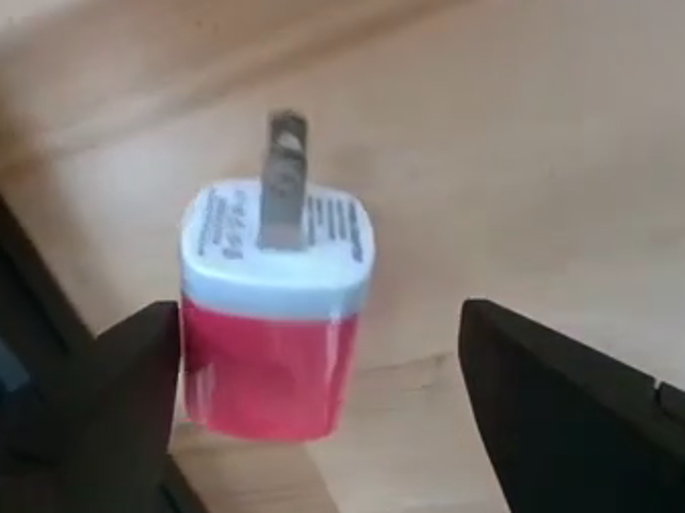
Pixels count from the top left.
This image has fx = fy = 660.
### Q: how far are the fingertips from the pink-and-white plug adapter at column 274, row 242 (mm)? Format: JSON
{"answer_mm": 17}

